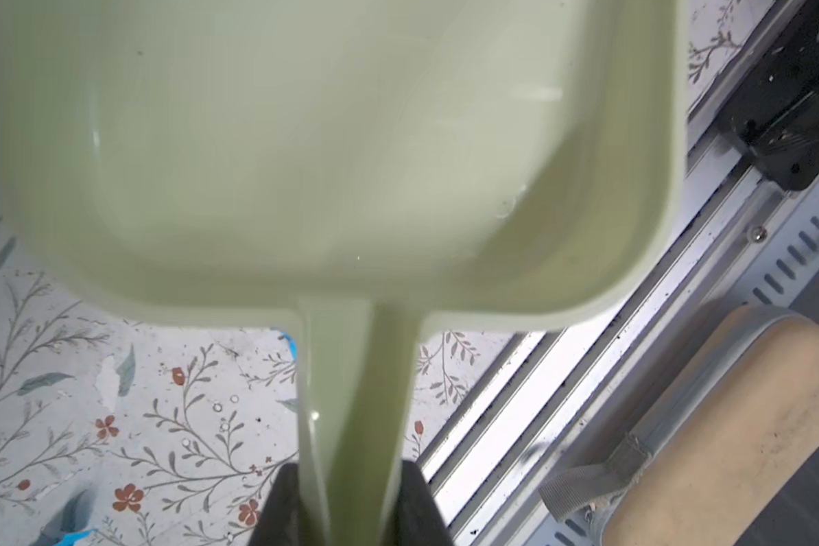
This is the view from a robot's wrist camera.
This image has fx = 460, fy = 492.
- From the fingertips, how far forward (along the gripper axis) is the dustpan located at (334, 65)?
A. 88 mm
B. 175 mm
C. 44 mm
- C
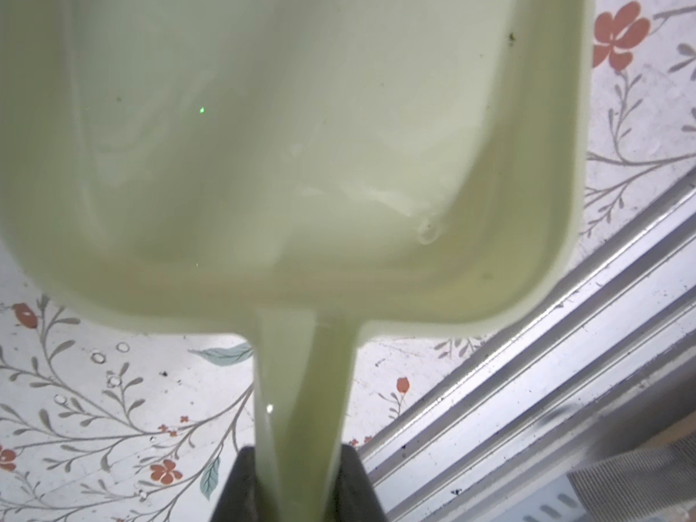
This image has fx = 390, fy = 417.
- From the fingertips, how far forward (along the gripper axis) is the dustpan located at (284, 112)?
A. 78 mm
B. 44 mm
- B
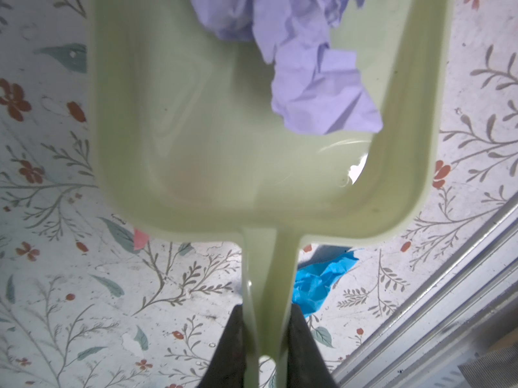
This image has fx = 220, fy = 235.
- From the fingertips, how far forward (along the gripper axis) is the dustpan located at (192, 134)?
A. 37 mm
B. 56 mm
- A
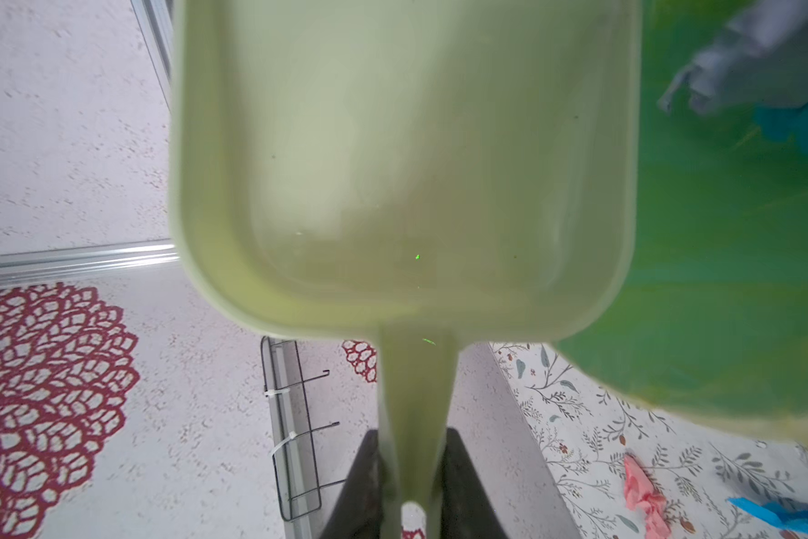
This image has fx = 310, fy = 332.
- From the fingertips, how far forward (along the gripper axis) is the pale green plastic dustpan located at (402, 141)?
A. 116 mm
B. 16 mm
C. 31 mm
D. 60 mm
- C
